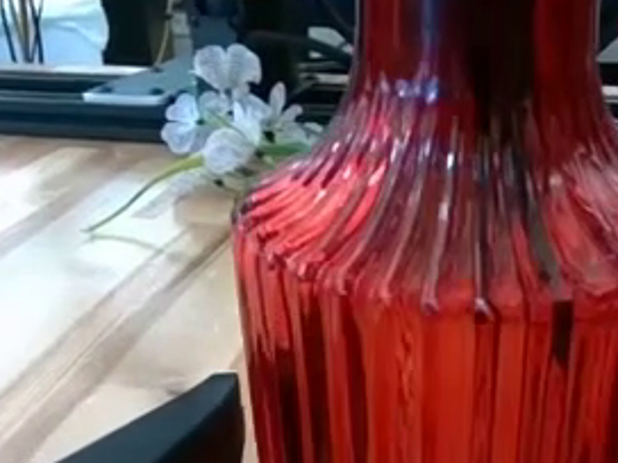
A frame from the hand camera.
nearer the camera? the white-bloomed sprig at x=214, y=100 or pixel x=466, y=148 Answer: The nearer one is pixel x=466, y=148.
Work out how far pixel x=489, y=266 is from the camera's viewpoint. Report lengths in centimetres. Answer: Roughly 6.9 cm from the viewpoint.
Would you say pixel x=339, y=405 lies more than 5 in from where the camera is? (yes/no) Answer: no
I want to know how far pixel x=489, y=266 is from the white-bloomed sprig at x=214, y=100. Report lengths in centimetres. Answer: Close to 30.6 cm.
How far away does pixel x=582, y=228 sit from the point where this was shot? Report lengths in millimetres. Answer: Roughly 71 mm.
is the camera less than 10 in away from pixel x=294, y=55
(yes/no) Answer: no
